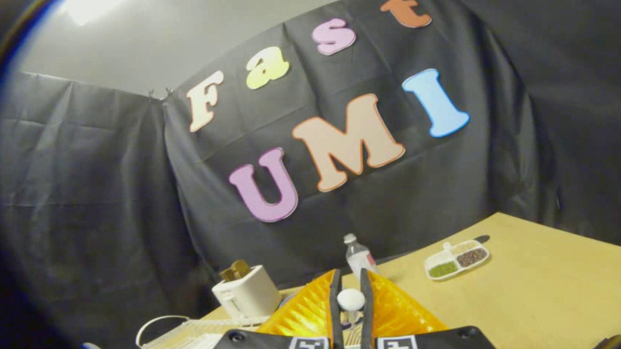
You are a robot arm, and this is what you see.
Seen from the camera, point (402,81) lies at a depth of 31.1 inches.
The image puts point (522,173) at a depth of 23.1 inches.
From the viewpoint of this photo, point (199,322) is 25.0 inches away.
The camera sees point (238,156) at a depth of 40.5 inches.
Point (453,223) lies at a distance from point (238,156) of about 36.2 inches.
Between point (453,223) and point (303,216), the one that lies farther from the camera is point (303,216).
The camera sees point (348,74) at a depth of 34.2 inches.
